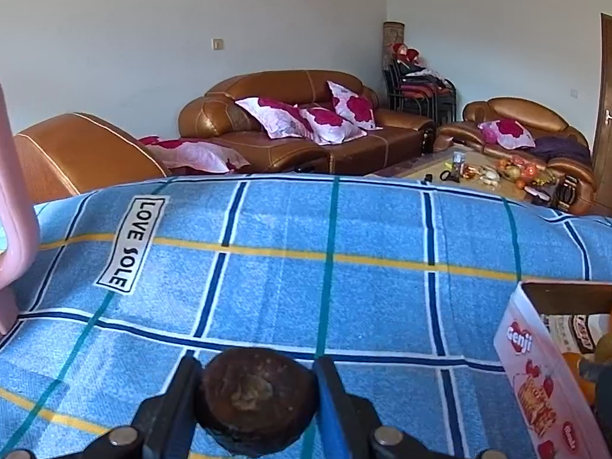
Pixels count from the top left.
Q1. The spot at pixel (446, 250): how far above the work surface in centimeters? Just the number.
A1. 3.1

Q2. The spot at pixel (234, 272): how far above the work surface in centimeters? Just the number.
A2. 1.5

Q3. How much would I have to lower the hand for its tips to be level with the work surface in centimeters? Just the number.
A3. 6.0

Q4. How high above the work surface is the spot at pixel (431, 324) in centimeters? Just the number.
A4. 0.0

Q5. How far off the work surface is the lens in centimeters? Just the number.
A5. 16.2

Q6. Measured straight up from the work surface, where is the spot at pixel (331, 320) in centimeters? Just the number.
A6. 0.0

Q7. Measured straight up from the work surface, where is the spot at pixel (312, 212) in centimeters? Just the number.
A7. 4.3

